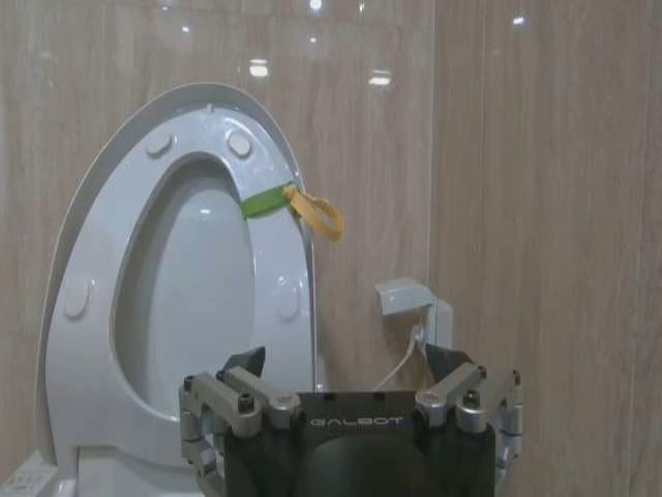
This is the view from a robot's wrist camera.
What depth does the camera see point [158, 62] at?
Approximately 0.801 metres

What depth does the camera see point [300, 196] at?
Approximately 0.500 metres

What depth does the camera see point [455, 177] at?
Approximately 0.747 metres

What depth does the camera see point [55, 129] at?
Approximately 0.780 metres

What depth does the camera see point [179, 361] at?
Approximately 0.522 metres

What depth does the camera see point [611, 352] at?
Approximately 0.341 metres

